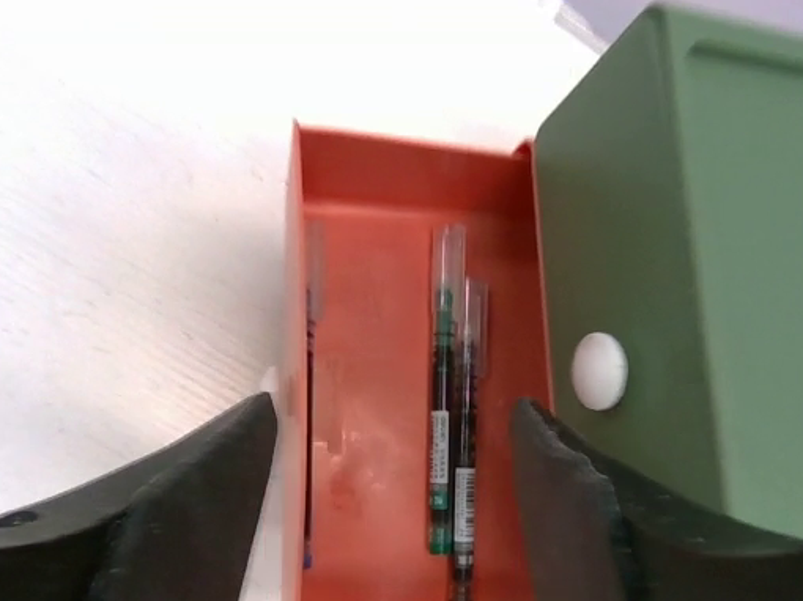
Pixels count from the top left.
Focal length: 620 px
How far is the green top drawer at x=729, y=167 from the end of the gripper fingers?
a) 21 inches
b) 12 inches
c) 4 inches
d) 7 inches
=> c
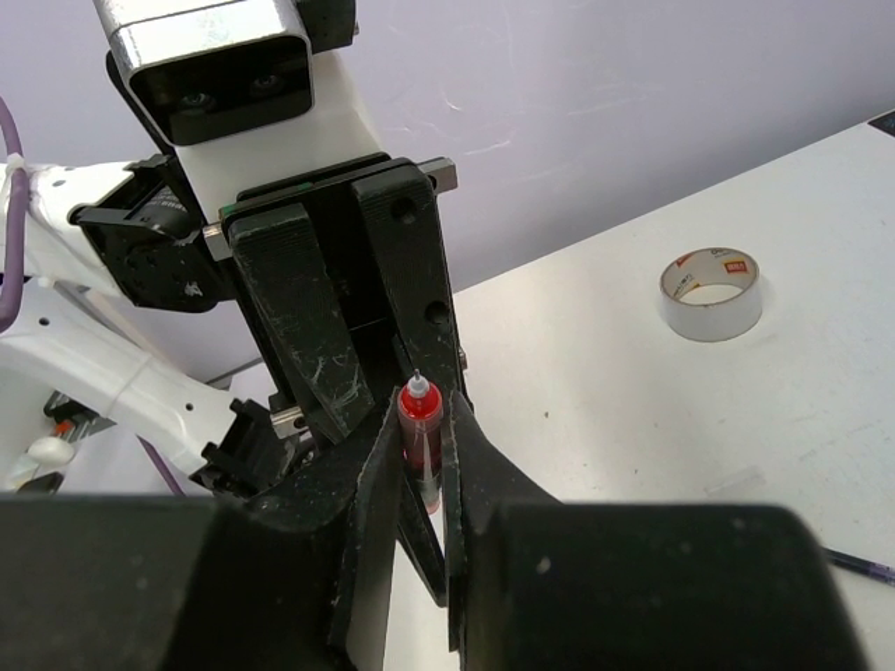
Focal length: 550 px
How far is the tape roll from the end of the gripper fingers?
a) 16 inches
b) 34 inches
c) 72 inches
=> a
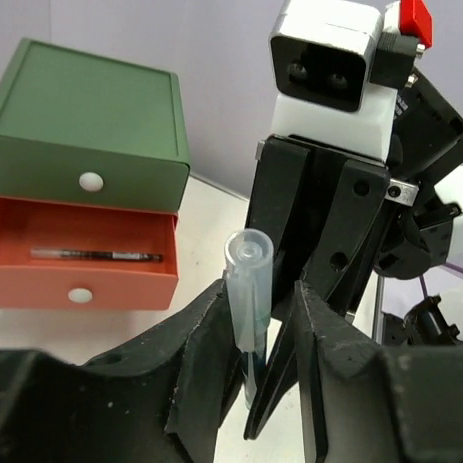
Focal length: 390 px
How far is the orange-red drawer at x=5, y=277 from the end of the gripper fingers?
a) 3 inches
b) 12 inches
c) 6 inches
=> b
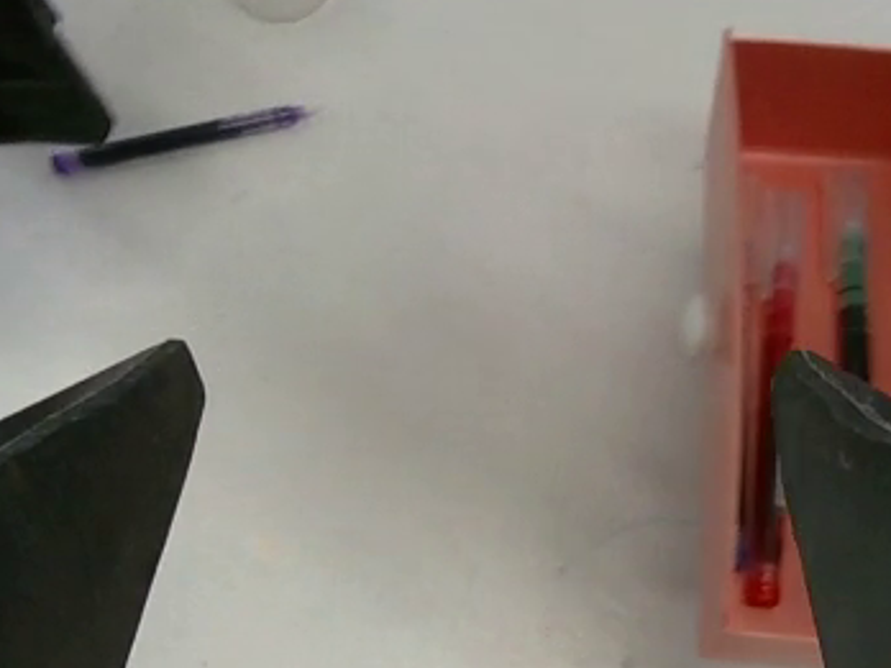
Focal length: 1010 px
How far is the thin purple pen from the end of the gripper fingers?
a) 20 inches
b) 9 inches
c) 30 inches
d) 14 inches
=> d
